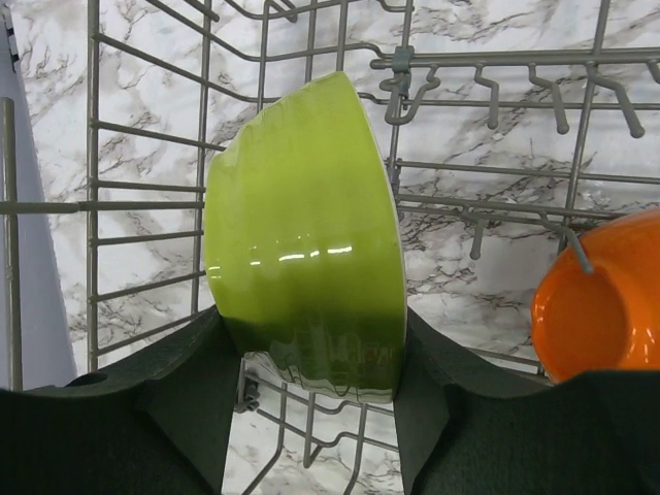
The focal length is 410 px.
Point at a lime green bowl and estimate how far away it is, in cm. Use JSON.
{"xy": [305, 275], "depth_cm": 9.9}
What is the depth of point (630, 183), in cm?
25.3
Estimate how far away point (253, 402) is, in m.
0.335
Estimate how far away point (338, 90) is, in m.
0.111
